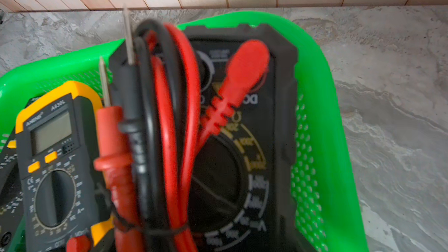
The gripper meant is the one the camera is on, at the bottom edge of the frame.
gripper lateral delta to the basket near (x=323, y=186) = right 7.5 centimeters
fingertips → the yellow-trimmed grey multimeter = 11.1 centimeters
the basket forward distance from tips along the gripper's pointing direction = 4.5 centimeters
